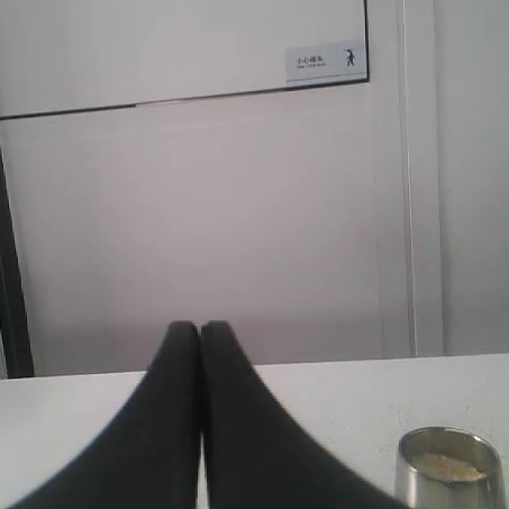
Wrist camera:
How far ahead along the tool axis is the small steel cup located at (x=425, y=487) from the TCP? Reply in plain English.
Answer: In the pointing direction, the distance still to close between the jaws and the small steel cup located at (x=425, y=487) is 18.3 centimeters.
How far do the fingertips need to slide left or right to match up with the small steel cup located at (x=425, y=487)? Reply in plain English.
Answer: To be in line with the small steel cup located at (x=425, y=487), the fingertips should slide 15.4 centimeters to the right.
